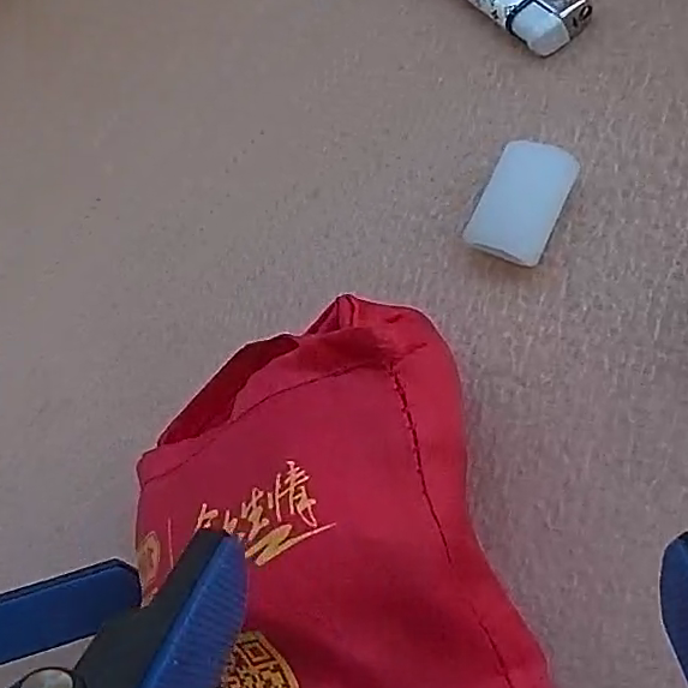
**Does the small translucent white cap located at (521, 203) measure more than 0.01 metres in width? (yes/no)**
Yes

**Identify the direction, left or right, in which the small translucent white cap located at (521, 203) must move to be horizontally centred in the picture.**
Left

